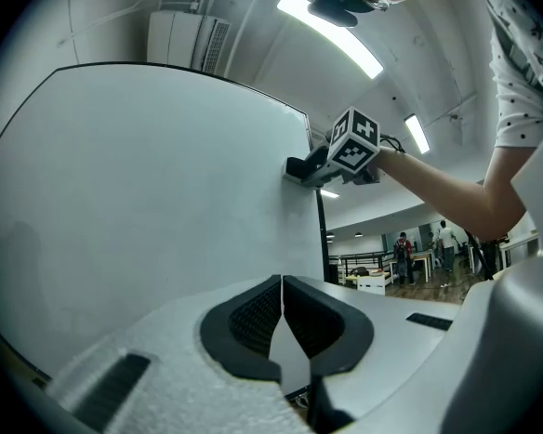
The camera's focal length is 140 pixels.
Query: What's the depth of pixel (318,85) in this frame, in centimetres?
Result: 155.7
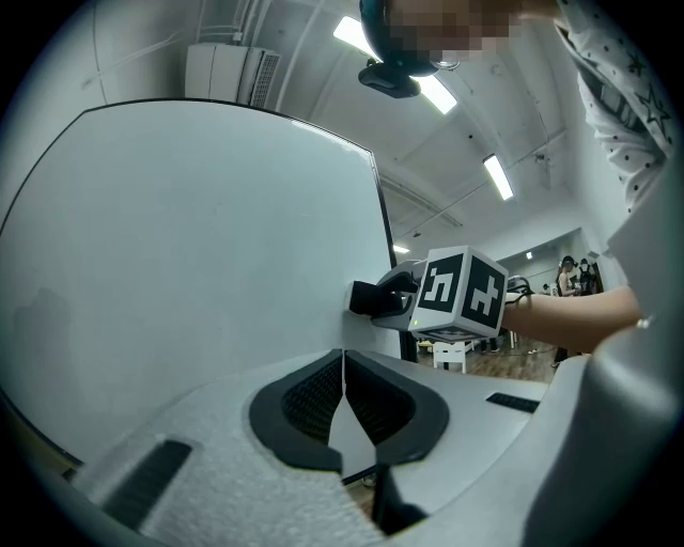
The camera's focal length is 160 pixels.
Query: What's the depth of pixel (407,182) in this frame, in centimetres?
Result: 267.0
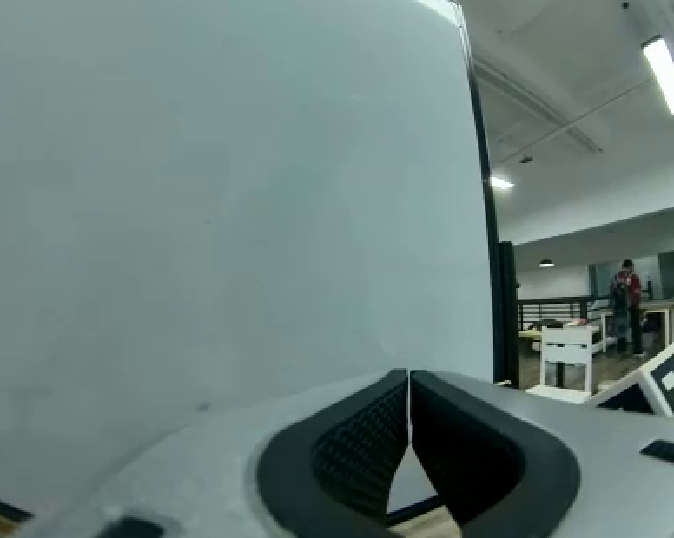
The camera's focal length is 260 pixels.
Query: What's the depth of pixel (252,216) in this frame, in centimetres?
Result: 23.9
